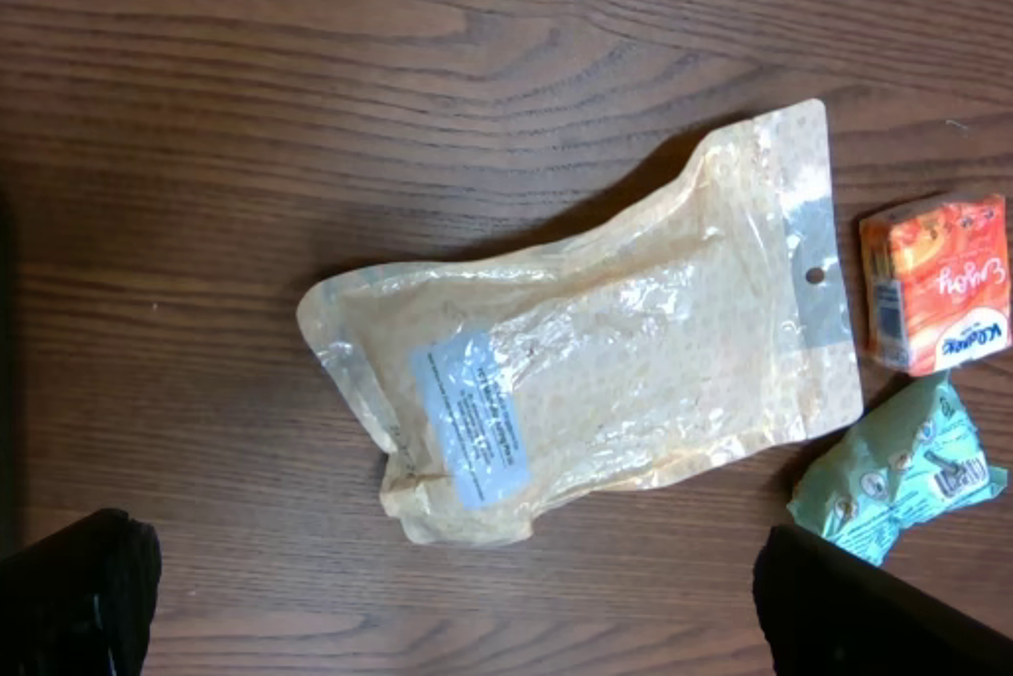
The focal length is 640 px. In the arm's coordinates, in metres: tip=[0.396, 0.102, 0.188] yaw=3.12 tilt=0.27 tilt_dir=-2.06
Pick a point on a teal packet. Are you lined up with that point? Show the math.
Teal packet: at (905, 470)
Where the gripper would land: (395, 321)
Error right in the image ≈ 0.236 m
Error up in the image ≈ -0.076 m
Image right, in the arm's axes = (cos(yaw), sin(yaw)) = (cos(3.12), sin(3.12)) = (-1.000, 0.022)
Image up, in the arm's axes = (-sin(yaw), cos(yaw)) = (-0.022, -1.000)
Move = error right * image right + error up * image up = 0.236 * (-1.000, 0.022) + (-0.076) * (-0.022, -1.000) = (-0.234, 0.081) m
Target = tip + move = (0.396, 0.102) + (-0.234, 0.081) = (0.162, 0.183) m
Length of the move = sqrt((-0.234)^2 + 0.081^2) = 0.248 m
Lined up (within 0.02 m)? 0.248 >= 0.02, so no
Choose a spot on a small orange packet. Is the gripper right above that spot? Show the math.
Small orange packet: at (935, 241)
Where the gripper would land: (395, 321)
Error right in the image ≈ 0.235 m
Error up in the image ≈ 0.030 m
Image right, in the arm's axes = (cos(yaw), sin(yaw)) = (cos(3.12), sin(3.12)) = (-1.000, 0.022)
Image up, in the arm's axes = (-sin(yaw), cos(yaw)) = (-0.022, -1.000)
Move = error right * image right + error up * image up = 0.235 * (-1.000, 0.022) + 0.030 * (-0.022, -1.000) = (-0.236, -0.025) m
Target = tip + move = (0.396, 0.102) + (-0.236, -0.025) = (0.160, 0.077) m
Length of the move = sqrt((-0.236)^2 + (-0.025)^2) = 0.237 m
Lined up (within 0.02 m)? 0.237 >= 0.02, so no
